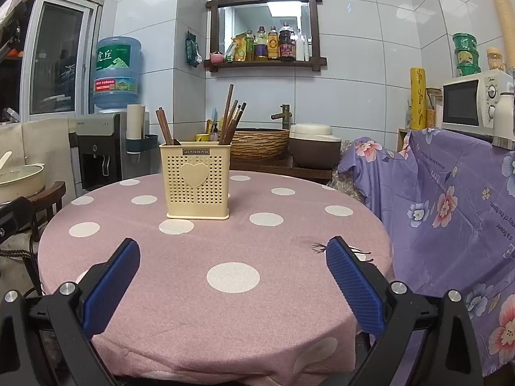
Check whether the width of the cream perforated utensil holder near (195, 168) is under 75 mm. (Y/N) N
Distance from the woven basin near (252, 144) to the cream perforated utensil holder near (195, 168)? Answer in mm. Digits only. 637
